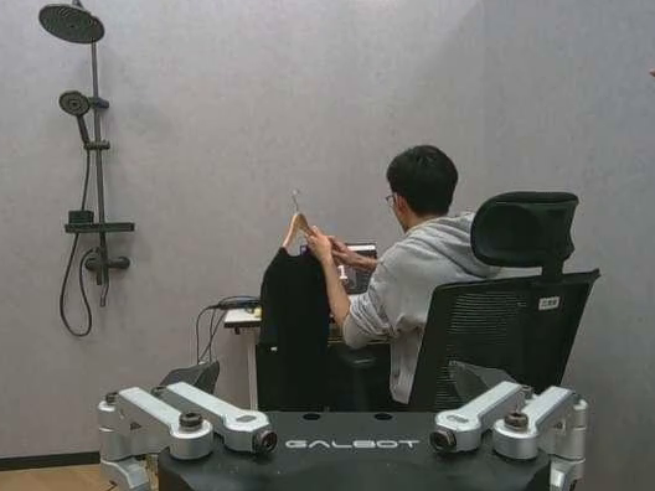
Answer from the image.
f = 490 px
[request] I'd like to know which is nearer the camera: the garment near <294, 318> or the spot at <194, 76>.
[reply] Closer: the garment near <294, 318>
[request] Estimate, in the real 3D scene, the distance from the spot at <493, 311> to the garment near <294, 318>.
[reply] Close to 0.55 meters.
[request] For this photo, is the spot at <474, 127> or the spot at <493, 311> closer to the camera?
[reply] That would be the spot at <493, 311>.
[request] Compute the depth of the spot at <102, 486> in camera coordinates.
[reply] 1.98 meters.
[request] please estimate depth for the spot at <57, 253>
[reply] Looks like 2.19 meters.
[request] Depth reading at the spot at <169, 212>?
[reply] It's 2.25 meters away.
